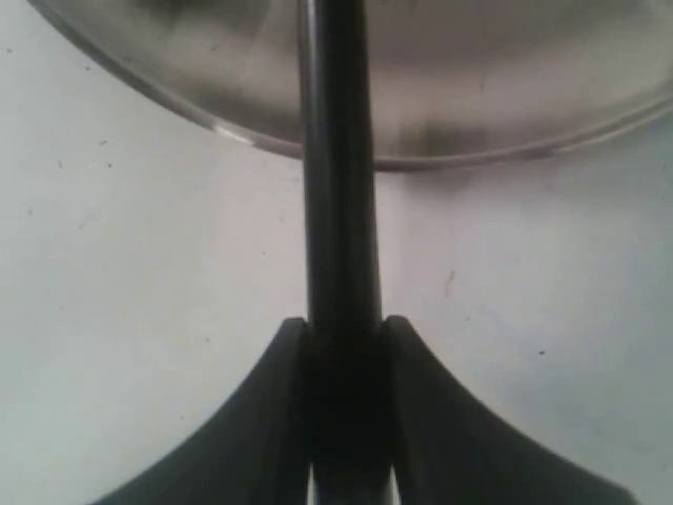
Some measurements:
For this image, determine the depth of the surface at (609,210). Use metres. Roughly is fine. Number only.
0.14

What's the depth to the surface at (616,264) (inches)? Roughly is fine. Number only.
6

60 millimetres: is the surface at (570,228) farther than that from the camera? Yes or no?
yes

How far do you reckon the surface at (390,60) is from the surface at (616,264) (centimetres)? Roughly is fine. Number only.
8

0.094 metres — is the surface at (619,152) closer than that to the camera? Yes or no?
no

